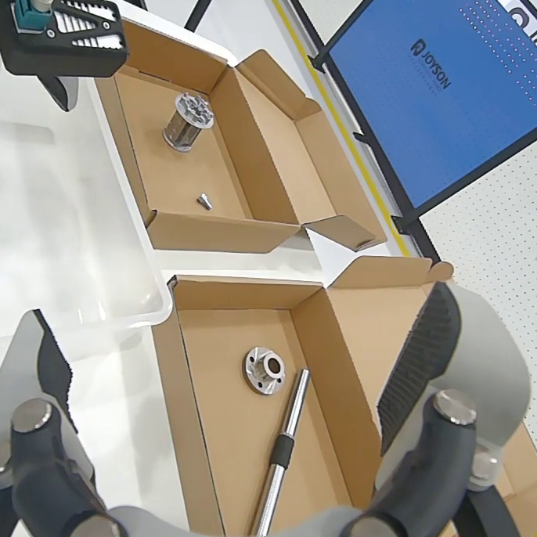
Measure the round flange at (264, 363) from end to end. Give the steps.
Physical size ≈ 4.9 cm
Endpoints: (264, 347), (264, 394)
Apparent size = 394 − 347 = 47 px
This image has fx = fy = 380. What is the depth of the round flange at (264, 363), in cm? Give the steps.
Depth = focal length × physical size ÷ apparent size = 380 × 4.9 ÷ 47 = 39.6 cm
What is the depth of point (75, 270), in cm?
36.2
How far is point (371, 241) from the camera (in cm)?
66.9
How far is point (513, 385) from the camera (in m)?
0.076
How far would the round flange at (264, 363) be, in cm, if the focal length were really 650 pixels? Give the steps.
Depth = focal length × physical size ÷ apparent size = 650 × 4.9 ÷ 47 = 67.8 cm
